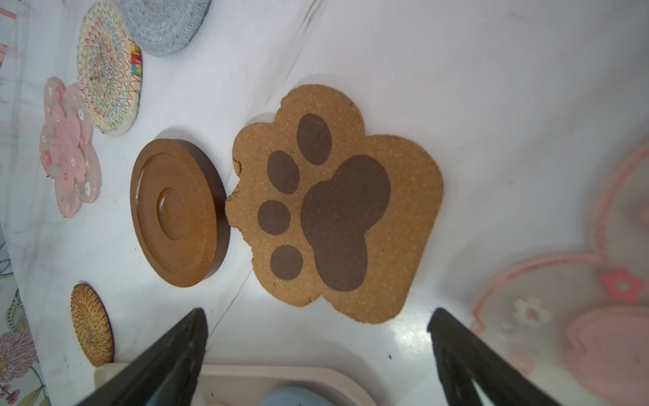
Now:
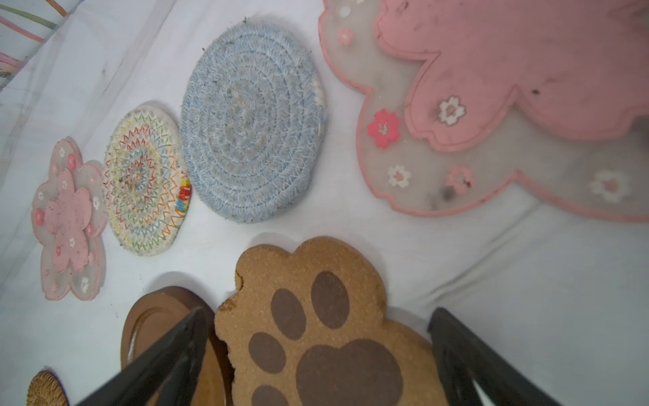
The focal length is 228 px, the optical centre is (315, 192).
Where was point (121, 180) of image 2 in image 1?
[91, 78]
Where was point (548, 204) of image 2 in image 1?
out of view
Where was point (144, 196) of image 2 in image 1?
[109, 79]
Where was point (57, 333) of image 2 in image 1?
[80, 246]
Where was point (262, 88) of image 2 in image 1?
out of view
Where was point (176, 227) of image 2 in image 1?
[137, 92]
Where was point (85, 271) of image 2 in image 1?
[86, 178]
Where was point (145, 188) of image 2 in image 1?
[108, 71]
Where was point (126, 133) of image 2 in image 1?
[86, 36]
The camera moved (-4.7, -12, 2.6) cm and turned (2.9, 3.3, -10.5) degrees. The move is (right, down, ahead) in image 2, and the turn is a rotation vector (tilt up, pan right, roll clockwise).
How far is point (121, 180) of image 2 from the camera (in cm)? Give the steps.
In image 1: (91, 78)
Lens distortion: small, but non-square pixels can throw off triangulation
Depth: about 18.3 cm
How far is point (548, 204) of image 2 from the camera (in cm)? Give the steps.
In image 1: out of view, so can't triangulate
Depth: about 8.1 cm
